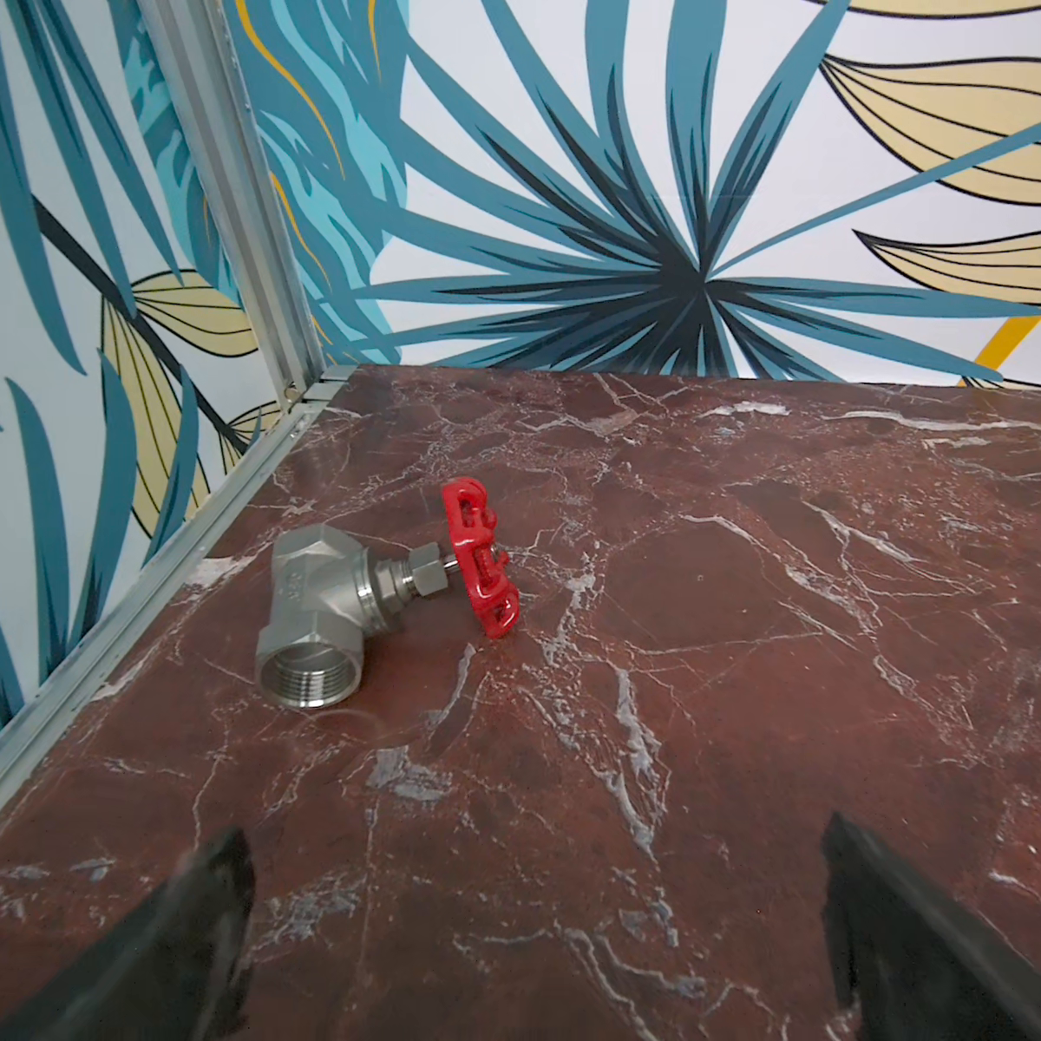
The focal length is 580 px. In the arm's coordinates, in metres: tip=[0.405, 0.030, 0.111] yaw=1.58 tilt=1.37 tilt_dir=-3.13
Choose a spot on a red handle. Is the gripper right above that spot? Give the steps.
Red handle: pixel (483, 570)
Where the gripper would land: (544, 1028)
Gap right in the image ≈ -0.021 m
Gap up in the image ≈ 0.118 m
Image right, in the arm's axes = (cos(yaw), sin(yaw)) = (cos(1.58), sin(1.58)) = (-0.009, 1.000)
Image up, in the arm's axes = (-sin(yaw), cos(yaw)) = (-1.000, -0.009)
Move = gap right × image right + gap up × image up = -0.021 × (-0.009, 1.000) + 0.118 × (-1.000, -0.009) = (-0.118, -0.022) m
Target = tip + move = (0.405, 0.030) + (-0.118, -0.022) = (0.287, 0.008) m
Distance to move = √((-0.118)² + (-0.022)²) = 0.120 m
Lined up (within 0.02 m)? 0.120 ≥ 0.02, so no
